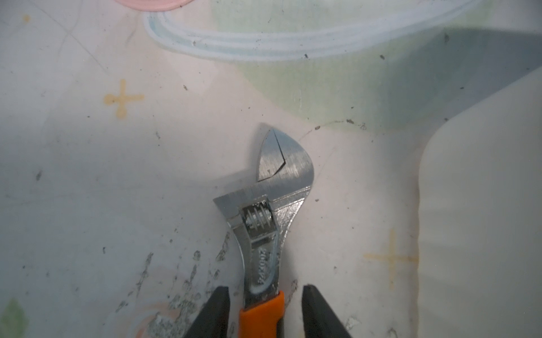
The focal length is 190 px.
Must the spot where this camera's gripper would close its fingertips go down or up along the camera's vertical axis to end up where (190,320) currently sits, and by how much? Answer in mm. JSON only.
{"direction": "down", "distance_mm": 21}

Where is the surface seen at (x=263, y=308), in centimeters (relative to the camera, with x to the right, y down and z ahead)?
(-0.1, 5.9, 9.4)

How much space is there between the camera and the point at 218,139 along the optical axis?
0.116 m

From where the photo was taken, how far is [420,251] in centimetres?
11.1

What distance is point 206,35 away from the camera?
0.125 meters

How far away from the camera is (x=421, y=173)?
117 millimetres

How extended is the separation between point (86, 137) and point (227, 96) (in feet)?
0.287

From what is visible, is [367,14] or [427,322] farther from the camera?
[367,14]

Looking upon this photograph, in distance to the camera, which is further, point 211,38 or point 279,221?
point 211,38

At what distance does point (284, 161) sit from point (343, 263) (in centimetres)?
6.4

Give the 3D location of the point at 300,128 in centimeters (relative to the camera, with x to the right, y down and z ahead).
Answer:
(2.2, -3.1, 11.9)

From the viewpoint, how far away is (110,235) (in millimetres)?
108

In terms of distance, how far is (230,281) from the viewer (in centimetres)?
10.7

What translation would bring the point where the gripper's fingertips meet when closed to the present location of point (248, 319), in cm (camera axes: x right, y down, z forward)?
(-0.8, 1.3, -0.2)

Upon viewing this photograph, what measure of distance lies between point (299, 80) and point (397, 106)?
6.5 centimetres

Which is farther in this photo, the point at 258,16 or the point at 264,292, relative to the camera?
the point at 258,16

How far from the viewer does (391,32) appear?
0.421 ft

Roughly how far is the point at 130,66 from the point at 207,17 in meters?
0.058

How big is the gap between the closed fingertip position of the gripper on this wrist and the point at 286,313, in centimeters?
2.4

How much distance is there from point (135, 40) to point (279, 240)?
5.83 inches

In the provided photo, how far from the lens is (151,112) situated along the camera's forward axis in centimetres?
11.7

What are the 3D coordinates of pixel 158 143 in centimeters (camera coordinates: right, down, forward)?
(-6.5, -2.1, 11.5)

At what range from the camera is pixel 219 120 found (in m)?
0.118

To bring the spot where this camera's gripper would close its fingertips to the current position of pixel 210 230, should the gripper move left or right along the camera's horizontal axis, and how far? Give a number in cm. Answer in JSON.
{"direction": "left", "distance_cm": 3.2}

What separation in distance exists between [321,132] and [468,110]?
3.77 inches
